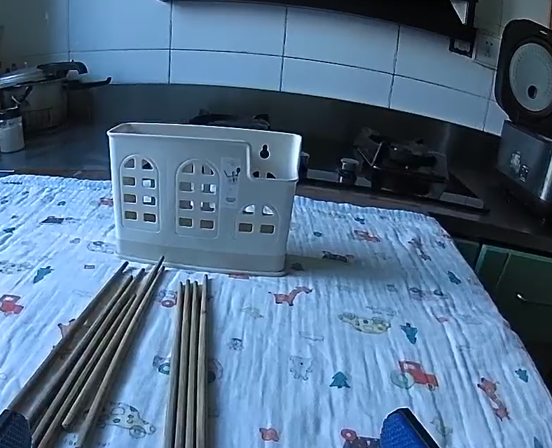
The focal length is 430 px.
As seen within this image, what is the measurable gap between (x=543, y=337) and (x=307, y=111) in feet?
2.893

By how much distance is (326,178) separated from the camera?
0.884 m

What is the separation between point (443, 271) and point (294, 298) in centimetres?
23.4

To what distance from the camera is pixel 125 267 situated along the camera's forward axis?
0.429 m

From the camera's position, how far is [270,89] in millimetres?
1242

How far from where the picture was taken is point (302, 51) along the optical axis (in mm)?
1195

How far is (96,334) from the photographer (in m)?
0.326

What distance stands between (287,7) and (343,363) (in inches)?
42.97

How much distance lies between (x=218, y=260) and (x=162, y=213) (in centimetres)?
7.7

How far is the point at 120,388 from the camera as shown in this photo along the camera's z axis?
0.917ft

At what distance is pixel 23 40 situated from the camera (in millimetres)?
1149

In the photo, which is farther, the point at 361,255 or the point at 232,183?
the point at 361,255

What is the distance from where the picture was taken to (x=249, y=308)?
15.56 inches

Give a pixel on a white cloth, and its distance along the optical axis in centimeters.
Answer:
[344,321], 39.6 centimeters

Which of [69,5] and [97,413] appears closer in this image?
[97,413]

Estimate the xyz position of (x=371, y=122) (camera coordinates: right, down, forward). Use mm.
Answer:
(289, -304, 1246)

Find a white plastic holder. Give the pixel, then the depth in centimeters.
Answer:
(204, 199), 42.8 centimeters

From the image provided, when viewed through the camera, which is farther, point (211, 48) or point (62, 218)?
point (211, 48)

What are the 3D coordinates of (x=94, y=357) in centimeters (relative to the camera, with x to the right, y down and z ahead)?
(-14.0, 10.2, 30.1)

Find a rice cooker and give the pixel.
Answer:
(541,130)
